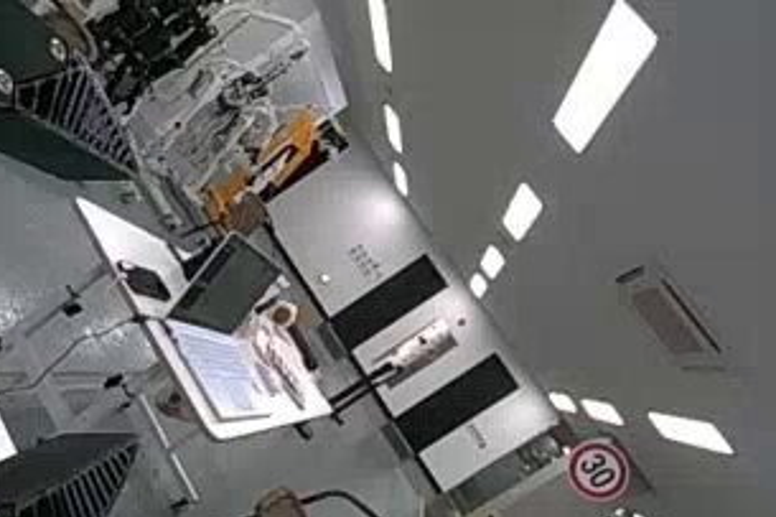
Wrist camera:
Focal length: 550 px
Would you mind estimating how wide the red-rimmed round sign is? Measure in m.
roughly 0.47 m
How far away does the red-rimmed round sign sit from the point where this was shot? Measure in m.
roughly 4.33 m
